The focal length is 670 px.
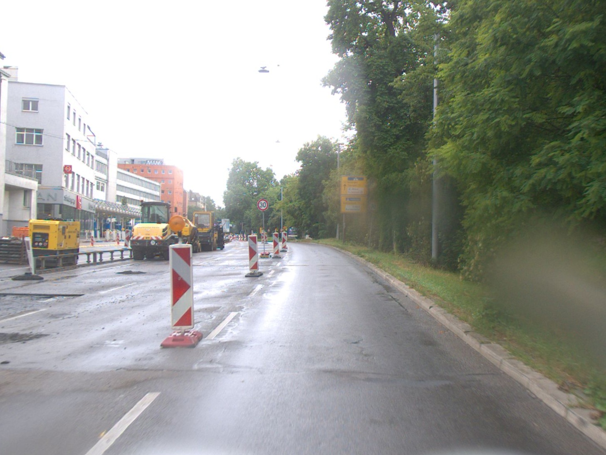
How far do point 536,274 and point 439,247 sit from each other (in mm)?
13230

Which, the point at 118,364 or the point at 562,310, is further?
the point at 562,310

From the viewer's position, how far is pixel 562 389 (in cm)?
582

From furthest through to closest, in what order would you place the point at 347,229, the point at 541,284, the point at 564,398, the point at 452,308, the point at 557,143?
the point at 347,229 > the point at 541,284 > the point at 557,143 > the point at 452,308 > the point at 564,398

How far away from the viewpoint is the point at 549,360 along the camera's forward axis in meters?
6.53

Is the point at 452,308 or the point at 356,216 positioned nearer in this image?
the point at 452,308

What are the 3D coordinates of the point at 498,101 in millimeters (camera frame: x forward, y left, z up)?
(10987, -3238, 1985)

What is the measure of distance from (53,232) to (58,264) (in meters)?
1.11

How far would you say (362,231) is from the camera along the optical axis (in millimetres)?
63039

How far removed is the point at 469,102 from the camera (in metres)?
11.1

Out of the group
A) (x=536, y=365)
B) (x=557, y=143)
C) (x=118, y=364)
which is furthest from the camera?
(x=557, y=143)

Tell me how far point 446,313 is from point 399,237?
88.3 feet

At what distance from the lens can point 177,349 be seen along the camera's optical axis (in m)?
8.58

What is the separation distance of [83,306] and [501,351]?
8.23 m

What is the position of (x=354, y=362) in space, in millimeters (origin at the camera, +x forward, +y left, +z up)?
(7432, -579, -1432)

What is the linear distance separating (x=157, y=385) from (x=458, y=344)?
160 inches

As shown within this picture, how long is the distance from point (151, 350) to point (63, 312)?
4283 millimetres

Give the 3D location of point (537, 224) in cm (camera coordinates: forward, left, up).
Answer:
(1189, -422, 5)

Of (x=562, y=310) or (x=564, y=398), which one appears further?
(x=562, y=310)

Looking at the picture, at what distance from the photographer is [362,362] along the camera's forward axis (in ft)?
24.6

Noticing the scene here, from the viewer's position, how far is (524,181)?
37.4ft

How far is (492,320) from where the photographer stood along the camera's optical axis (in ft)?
31.1

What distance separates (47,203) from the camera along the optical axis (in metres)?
77.9
